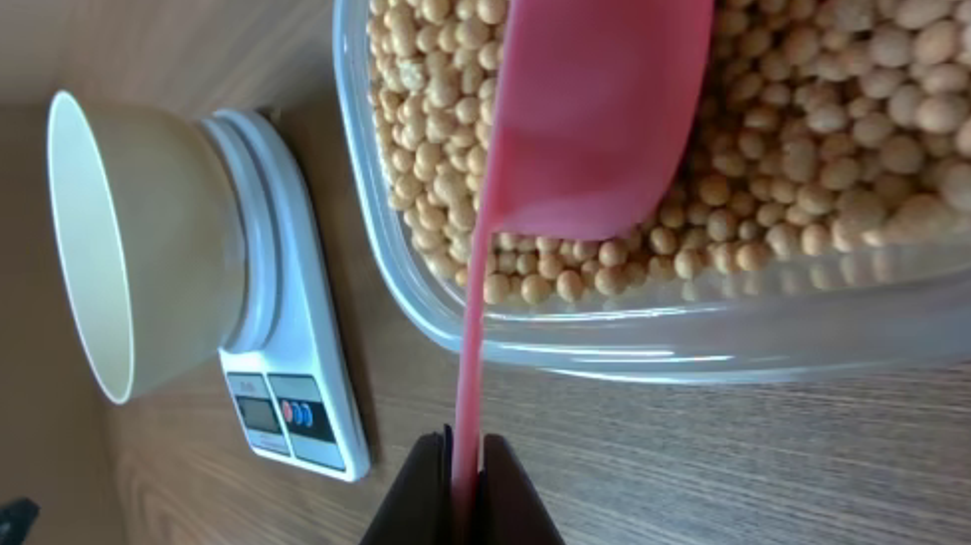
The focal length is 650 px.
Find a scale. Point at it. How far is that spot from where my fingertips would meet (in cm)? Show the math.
Where the fingertips would meet: at (463, 466), depth ≈ 9.5 cm
Scale: at (279, 353), depth ≈ 36.5 cm
Ahead = object depth - fingertip depth = 36.5 - 9.5 = 27.0 cm
Right of the fingertips ≈ -10.5 cm
Down from the fingertips ≈ 3.5 cm
Distance = √(ahead² + right² + down²) = √(27.0² + (-10.5)² + 3.5²) = 29.2 cm
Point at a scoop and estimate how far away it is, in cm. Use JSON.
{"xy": [605, 48], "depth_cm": 10.1}
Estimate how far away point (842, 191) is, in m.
0.113
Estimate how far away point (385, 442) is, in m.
0.333
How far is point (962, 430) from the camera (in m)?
0.139
